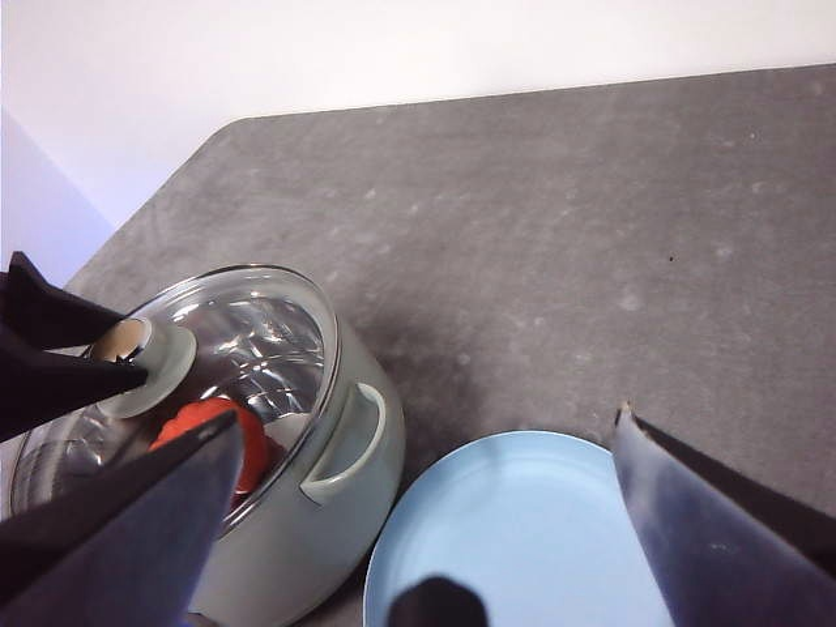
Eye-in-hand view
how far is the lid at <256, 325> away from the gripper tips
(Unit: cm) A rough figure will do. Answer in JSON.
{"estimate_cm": 37}
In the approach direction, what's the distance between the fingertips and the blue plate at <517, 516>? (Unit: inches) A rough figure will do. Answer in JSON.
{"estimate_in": 8}
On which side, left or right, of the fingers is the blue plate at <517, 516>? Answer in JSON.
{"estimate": "right"}
